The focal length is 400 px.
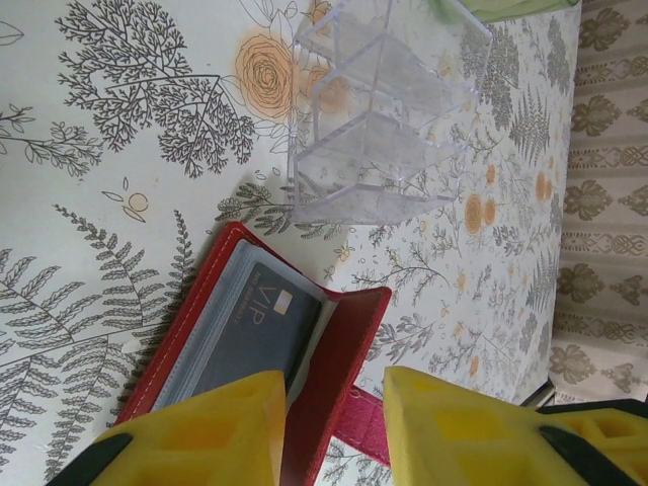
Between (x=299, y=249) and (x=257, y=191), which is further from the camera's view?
(x=299, y=249)

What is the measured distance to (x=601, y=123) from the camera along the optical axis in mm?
633

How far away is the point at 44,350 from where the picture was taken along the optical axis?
0.137m

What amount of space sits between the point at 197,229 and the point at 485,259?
1.086ft

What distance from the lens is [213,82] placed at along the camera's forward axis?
0.175 m

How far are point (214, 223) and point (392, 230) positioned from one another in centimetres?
14.4

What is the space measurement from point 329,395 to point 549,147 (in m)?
0.536

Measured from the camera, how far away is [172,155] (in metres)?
0.165

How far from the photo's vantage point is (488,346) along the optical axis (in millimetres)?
445

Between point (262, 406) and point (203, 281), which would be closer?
point (262, 406)

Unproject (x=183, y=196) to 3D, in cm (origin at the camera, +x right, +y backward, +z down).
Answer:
(-6.2, -17.0, -2.0)

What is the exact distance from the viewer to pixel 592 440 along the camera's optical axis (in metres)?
0.125

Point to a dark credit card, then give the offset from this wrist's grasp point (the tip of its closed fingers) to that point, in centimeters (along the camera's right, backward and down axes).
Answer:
(253, 324), offset (-3.5, -8.4, 0.2)

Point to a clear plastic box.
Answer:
(374,122)

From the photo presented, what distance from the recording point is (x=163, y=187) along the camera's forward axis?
0.534ft

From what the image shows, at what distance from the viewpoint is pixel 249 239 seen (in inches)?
7.41

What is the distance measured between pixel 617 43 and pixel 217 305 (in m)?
0.762

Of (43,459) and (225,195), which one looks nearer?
(43,459)

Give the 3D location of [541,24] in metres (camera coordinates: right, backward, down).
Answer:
(0.265, -0.484, -0.272)
